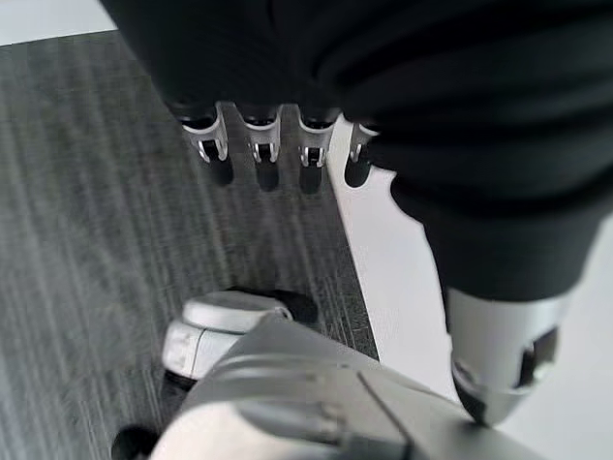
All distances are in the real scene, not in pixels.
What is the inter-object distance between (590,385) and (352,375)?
253 mm

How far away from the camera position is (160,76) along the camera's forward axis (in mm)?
84

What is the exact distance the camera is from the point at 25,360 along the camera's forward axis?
1.592 feet

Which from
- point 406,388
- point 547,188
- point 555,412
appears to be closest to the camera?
point 547,188

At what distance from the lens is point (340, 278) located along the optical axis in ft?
1.941

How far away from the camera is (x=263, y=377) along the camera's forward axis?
0.112 metres

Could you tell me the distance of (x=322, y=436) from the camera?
86 mm

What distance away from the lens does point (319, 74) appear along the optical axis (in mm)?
64

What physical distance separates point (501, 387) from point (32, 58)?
787mm

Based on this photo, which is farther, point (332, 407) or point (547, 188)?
point (332, 407)

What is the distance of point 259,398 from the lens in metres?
0.102

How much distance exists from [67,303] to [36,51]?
0.444 metres

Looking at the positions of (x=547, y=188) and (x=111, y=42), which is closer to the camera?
(x=547, y=188)

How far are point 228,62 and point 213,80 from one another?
0.010m

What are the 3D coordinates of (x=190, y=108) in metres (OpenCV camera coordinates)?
(-0.039, -0.041, 0.106)

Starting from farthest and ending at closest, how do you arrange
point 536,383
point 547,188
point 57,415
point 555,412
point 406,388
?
point 57,415, point 555,412, point 406,388, point 536,383, point 547,188

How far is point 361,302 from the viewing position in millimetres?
594

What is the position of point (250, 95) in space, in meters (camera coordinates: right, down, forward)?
(-0.015, -0.036, 0.084)

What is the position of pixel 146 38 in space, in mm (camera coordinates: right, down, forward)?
(-35, -42, 70)

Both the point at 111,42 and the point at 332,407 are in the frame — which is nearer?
the point at 332,407

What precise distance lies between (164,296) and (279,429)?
1.665ft

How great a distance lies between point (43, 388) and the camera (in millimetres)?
484
